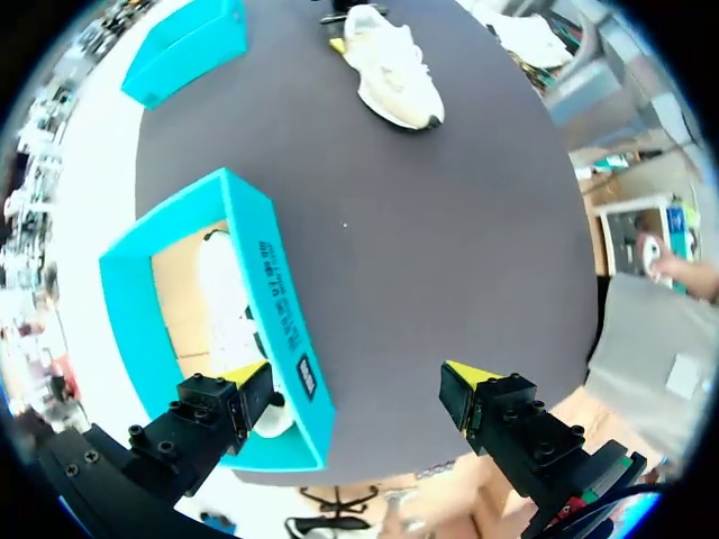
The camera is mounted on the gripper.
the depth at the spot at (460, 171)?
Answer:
about 34 cm
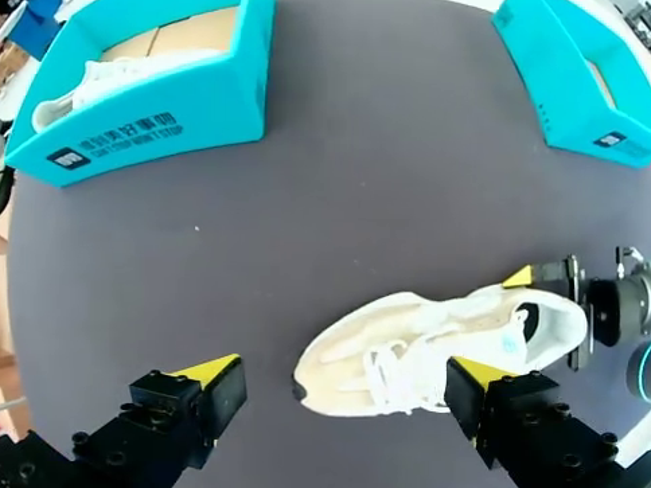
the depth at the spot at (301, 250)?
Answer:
about 30 cm
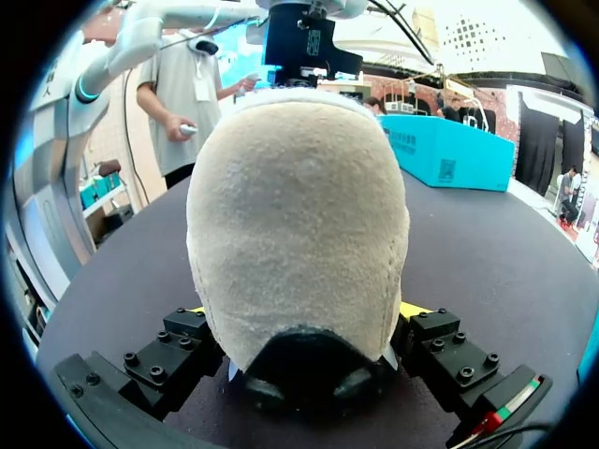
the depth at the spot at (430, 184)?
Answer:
about 33 cm
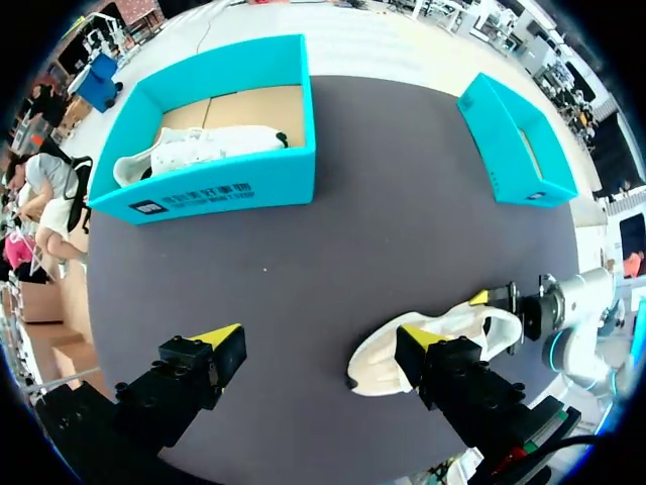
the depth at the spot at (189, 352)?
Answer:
about 6 cm
